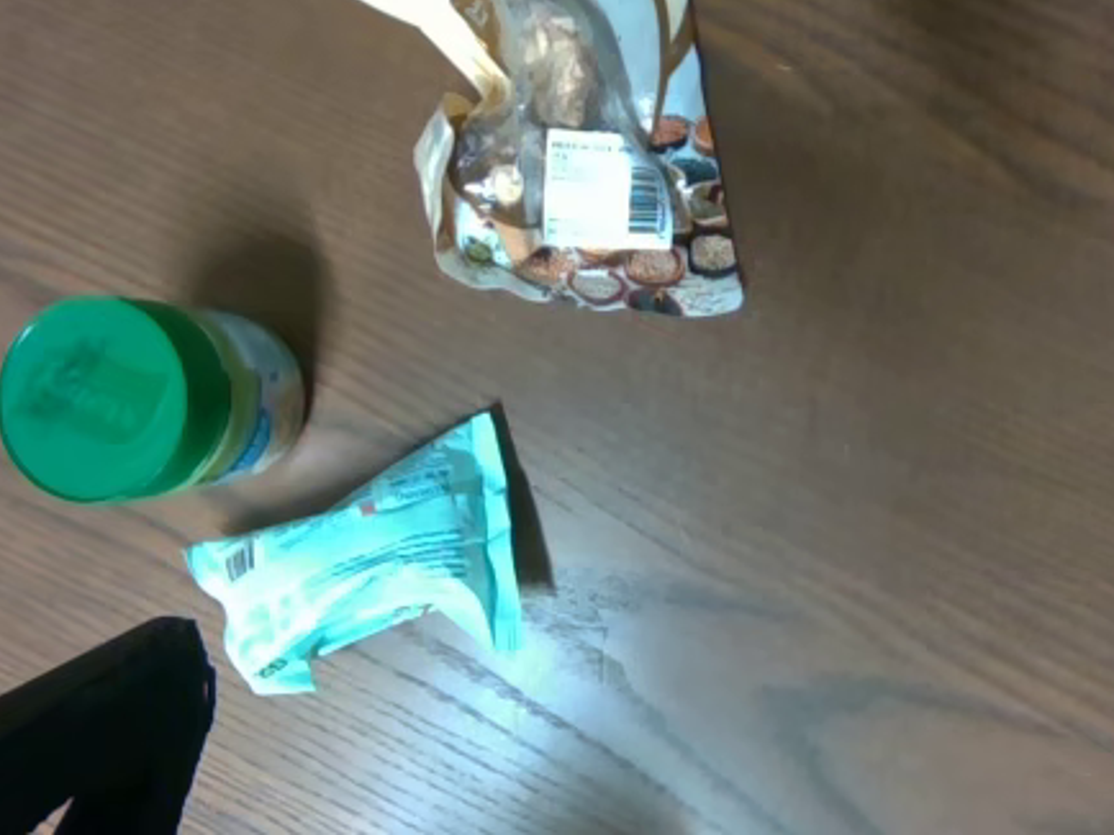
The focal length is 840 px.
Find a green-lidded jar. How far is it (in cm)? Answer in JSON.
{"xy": [98, 391], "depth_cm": 25.6}
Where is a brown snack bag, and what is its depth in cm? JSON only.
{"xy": [571, 155], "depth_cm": 29.2}
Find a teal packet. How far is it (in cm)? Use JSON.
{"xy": [381, 556], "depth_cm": 28.6}
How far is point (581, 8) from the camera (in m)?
0.301
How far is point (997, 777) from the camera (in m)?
0.306
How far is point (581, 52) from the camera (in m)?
0.289
